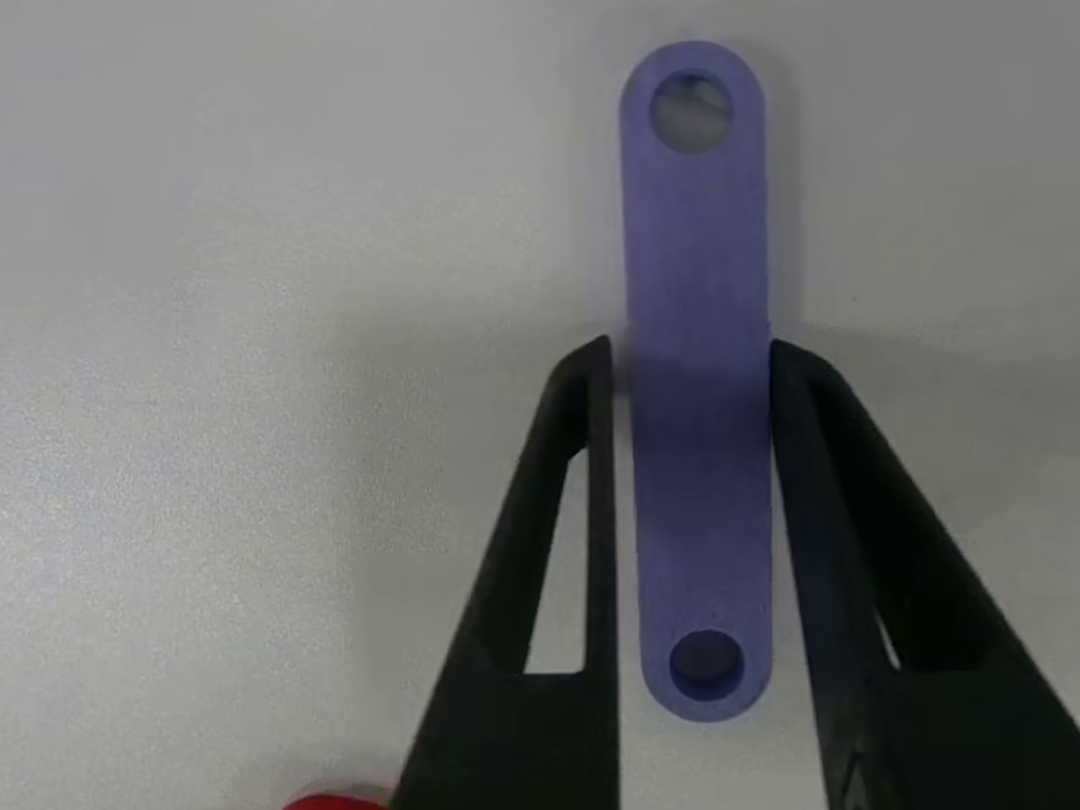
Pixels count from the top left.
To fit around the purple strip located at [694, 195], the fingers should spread 1.7 centimeters.
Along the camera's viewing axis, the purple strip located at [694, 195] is 11.1 centimeters out.
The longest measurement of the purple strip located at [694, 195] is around 8.4 centimeters.
